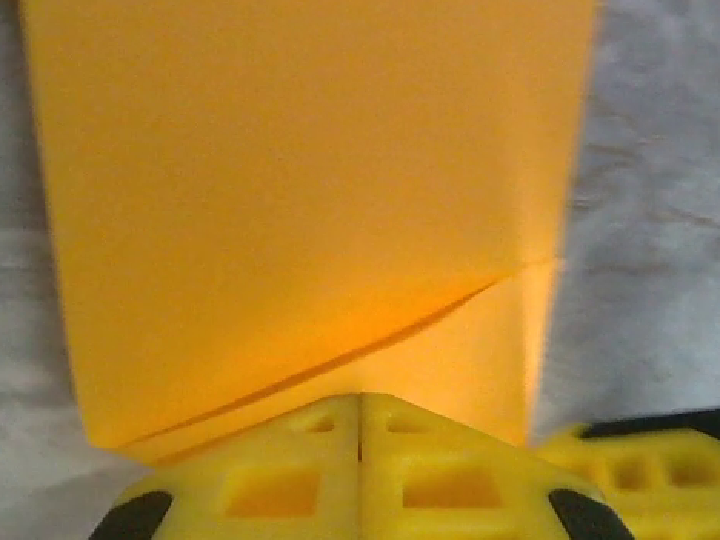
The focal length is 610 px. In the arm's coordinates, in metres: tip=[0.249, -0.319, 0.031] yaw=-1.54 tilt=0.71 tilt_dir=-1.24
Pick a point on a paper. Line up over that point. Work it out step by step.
Paper: pixel (310, 110)
Where the gripper would land: (315, 399)
Offset right in the picture ≈ -0.008 m
Offset up in the picture ≈ 0.049 m
Picture right, in the arm's axes = (cos(yaw), sin(yaw)) = (cos(-1.54), sin(-1.54)) = (0.031, -1.000)
Picture up, in the arm's axes = (-sin(yaw), cos(yaw)) = (1.000, 0.031)
Move = offset right · picture right + offset up · picture up = -0.008 · (0.031, -1.000) + 0.049 · (1.000, 0.031) = (0.049, 0.010) m
Target = tip + move = (0.249, -0.319) + (0.049, 0.010) = (0.298, -0.309) m
Length of the move = √(0.049² + 0.010²) = 0.050 m
Lined up to begin with (within 0.02 m)? 0.050 ≥ 0.02, so no
